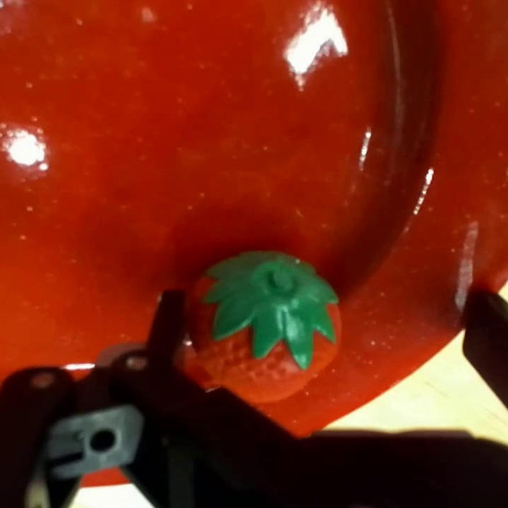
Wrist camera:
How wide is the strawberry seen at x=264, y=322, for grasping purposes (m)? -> Probably around 0.041 metres.
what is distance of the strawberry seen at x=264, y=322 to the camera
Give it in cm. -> That's 13.6 centimetres.
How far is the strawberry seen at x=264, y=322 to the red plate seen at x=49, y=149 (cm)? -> ~7.2 centimetres
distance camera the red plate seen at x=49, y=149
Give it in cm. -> The red plate seen at x=49, y=149 sits about 13.5 centimetres away.
